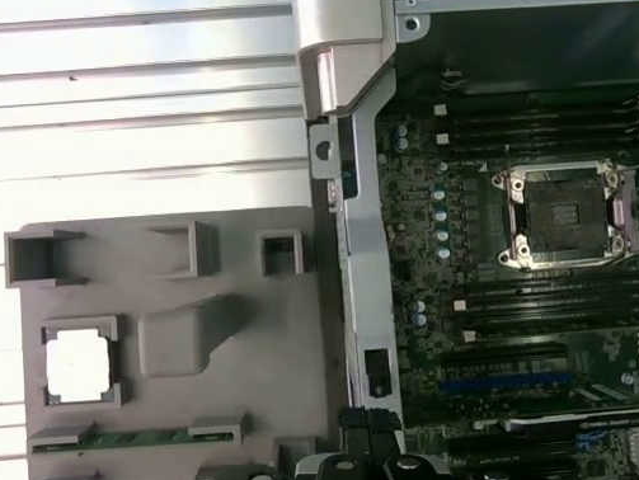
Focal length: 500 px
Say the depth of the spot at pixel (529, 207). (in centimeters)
35.3 cm
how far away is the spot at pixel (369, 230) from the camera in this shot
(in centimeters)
21.5 cm
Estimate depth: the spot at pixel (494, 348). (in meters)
0.352 m
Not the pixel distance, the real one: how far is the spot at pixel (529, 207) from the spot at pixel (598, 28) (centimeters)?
13.7 cm
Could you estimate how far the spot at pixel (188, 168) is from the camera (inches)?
14.9 in
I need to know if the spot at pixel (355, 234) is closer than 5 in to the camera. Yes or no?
no
